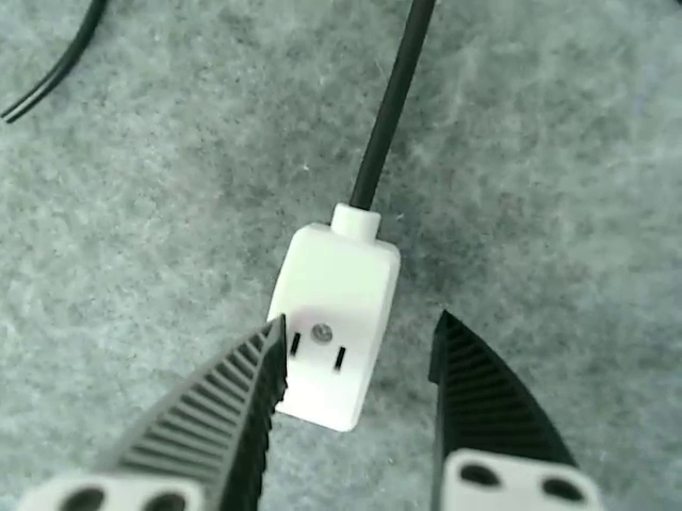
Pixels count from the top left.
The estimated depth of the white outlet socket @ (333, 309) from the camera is 112 mm.
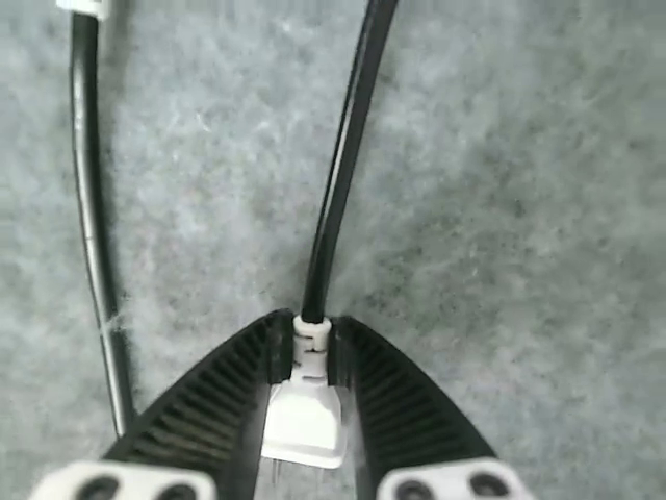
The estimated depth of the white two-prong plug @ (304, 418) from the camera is 124 mm.
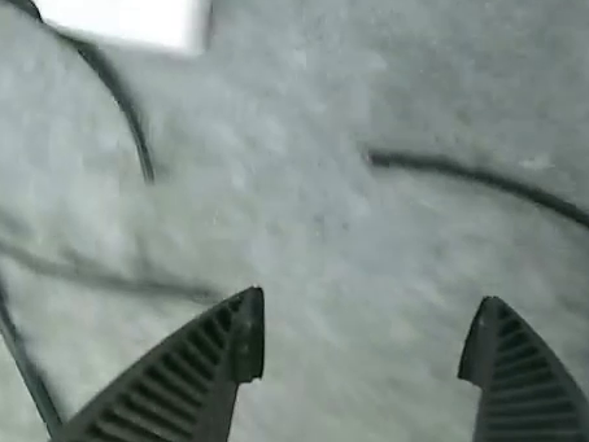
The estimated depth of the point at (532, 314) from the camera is 201 mm.
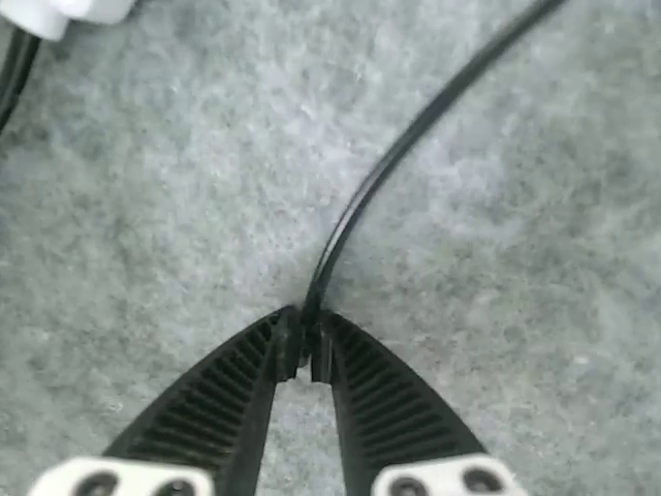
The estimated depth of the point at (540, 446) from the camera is 138 mm.
